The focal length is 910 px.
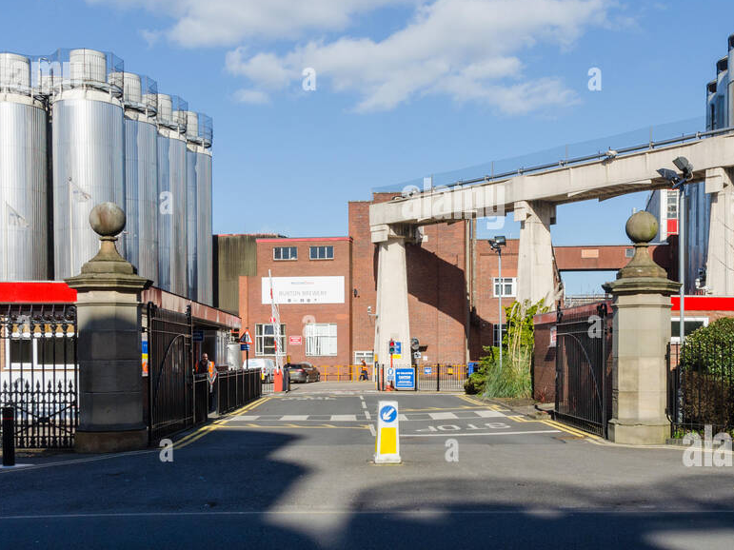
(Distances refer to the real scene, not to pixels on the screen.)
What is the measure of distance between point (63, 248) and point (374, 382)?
20.8 m

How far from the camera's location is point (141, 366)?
16.2 meters

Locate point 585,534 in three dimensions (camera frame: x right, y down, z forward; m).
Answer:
(2.15, 2.55, 8.88)

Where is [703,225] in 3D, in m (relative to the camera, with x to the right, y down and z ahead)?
(18.05, -2.62, 47.64)

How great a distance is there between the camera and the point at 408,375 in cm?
3754

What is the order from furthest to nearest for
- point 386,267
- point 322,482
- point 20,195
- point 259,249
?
1. point 259,249
2. point 386,267
3. point 20,195
4. point 322,482

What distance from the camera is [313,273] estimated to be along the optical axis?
62.6m

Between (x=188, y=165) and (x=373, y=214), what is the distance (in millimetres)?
11271

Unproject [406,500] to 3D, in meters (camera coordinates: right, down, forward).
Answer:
(0.48, 2.68, 10.97)

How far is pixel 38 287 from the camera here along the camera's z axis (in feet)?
75.2

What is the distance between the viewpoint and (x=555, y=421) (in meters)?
22.5

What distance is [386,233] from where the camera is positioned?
53360 millimetres

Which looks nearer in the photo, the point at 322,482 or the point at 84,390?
the point at 322,482

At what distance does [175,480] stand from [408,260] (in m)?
45.3

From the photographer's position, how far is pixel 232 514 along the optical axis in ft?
34.1

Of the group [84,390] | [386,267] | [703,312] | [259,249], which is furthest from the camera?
[259,249]

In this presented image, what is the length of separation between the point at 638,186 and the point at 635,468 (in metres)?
26.6

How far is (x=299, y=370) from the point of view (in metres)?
58.4

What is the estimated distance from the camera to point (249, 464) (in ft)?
47.3

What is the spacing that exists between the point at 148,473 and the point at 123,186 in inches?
1324

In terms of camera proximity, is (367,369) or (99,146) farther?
(367,369)

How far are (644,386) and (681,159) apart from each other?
21.6ft

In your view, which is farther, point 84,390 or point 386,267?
point 386,267
